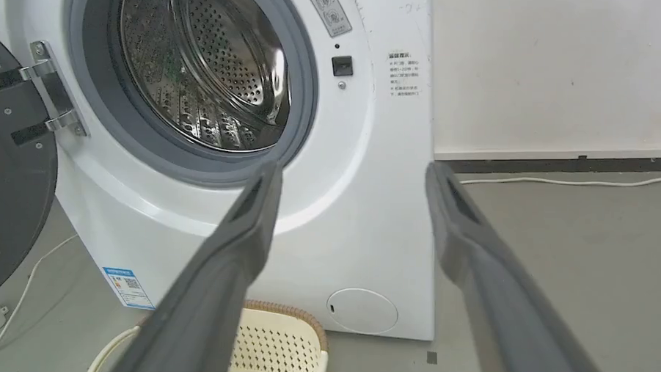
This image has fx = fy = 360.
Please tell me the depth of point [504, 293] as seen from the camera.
approx. 7.2 centimetres
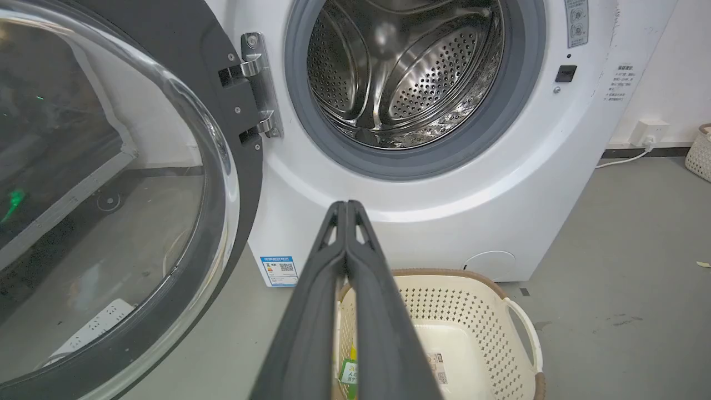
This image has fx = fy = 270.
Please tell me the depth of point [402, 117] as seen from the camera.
approx. 75.2 centimetres
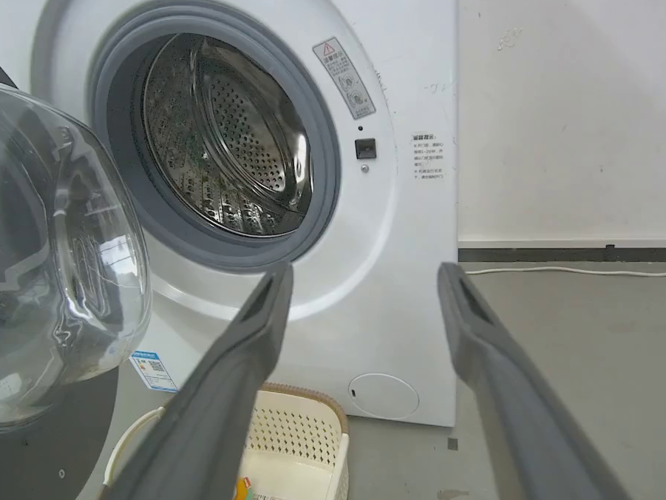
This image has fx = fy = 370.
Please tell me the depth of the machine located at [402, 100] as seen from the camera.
approx. 34.1 centimetres
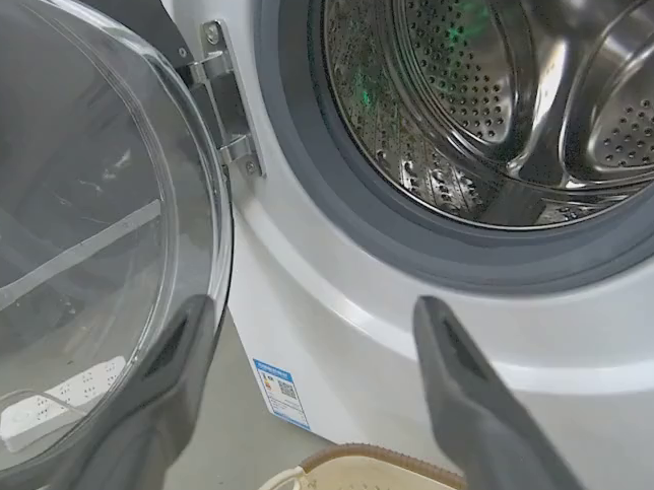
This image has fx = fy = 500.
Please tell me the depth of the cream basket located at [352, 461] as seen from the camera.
approx. 49.1 centimetres
